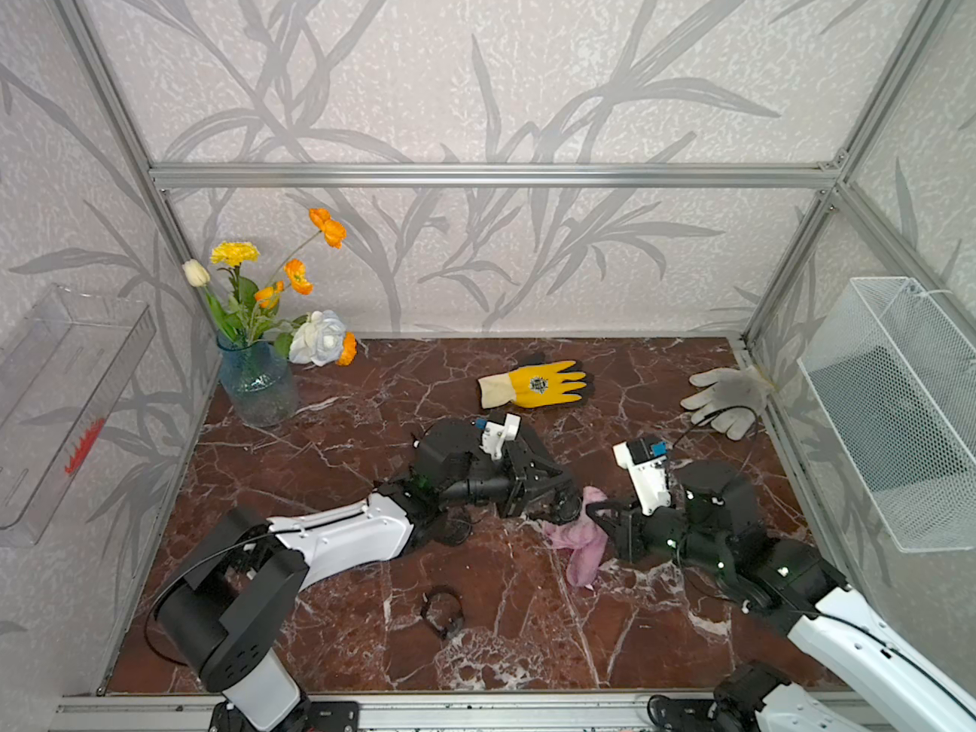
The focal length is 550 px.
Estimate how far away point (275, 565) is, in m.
0.46
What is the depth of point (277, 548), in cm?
49.4
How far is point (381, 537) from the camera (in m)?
0.60
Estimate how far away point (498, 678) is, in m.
0.80
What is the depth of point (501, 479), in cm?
72.2
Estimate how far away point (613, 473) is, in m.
1.01
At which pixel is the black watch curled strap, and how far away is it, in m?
(443, 605), 0.863 m
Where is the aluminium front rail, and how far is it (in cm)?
(581, 731), 76.3 cm
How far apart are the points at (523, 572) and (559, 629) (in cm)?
10.0
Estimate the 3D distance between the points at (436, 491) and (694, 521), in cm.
28.9
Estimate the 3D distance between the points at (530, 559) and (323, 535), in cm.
47.6
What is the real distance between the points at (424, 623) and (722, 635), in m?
0.45
